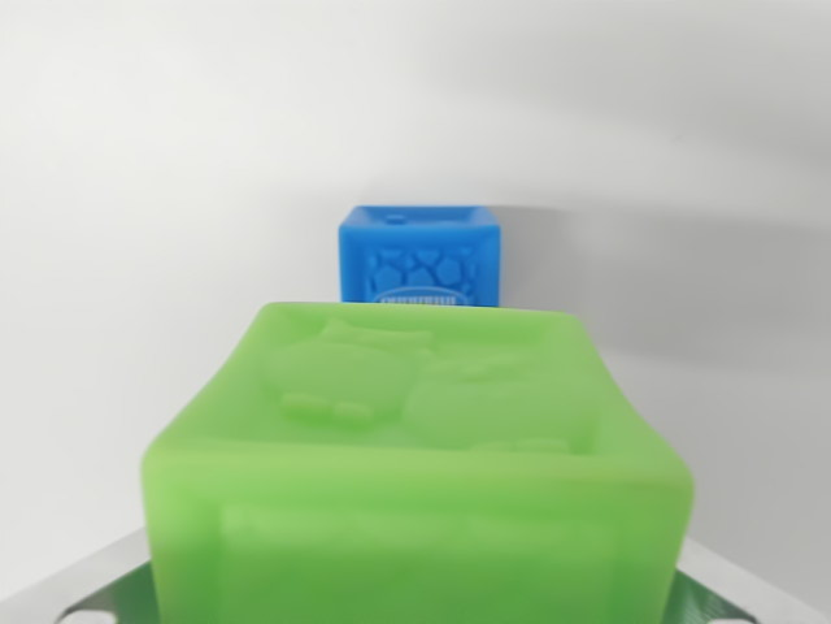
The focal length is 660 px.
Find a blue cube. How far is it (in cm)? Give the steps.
Position in the image: (405, 254)
Opposite edges: (340, 256), (499, 256)
Size in the image = 499 - 340 = 159 px
True size ≈ 5.3 cm
Distance from the camera = focal length · true size / size in the image = 660 · 5.3 / 159 = 22.0 cm
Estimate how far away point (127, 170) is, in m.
0.264
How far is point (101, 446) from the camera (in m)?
0.297
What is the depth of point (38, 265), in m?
0.275
